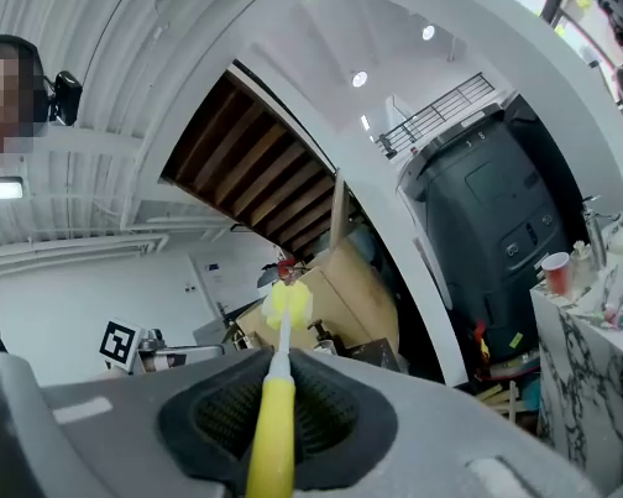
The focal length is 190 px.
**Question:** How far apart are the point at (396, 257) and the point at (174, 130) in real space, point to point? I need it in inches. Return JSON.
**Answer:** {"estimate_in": 69.2}

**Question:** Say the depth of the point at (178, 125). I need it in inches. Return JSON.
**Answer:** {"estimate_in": 43.0}

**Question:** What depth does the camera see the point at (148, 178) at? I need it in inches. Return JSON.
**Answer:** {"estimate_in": 51.6}

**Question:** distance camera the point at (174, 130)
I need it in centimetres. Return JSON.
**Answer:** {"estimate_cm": 110.8}

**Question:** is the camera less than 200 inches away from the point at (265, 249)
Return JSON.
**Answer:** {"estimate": true}

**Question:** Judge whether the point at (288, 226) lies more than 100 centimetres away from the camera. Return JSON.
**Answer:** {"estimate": true}

